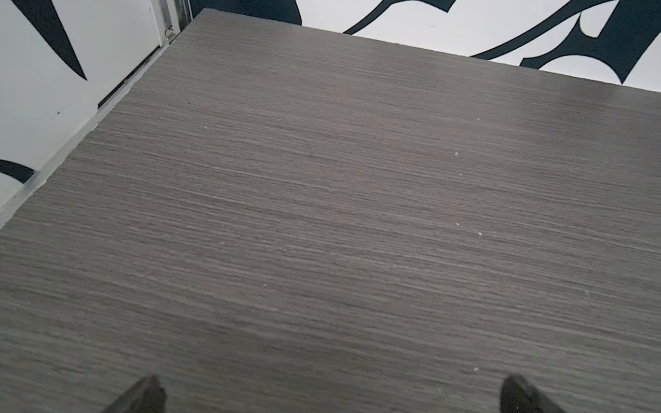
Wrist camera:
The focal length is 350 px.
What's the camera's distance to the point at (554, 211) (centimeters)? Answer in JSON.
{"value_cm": 25.2}
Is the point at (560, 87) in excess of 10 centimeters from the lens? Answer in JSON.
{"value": true}
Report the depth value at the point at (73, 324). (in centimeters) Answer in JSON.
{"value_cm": 17.5}
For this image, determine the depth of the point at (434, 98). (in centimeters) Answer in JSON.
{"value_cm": 33.0}
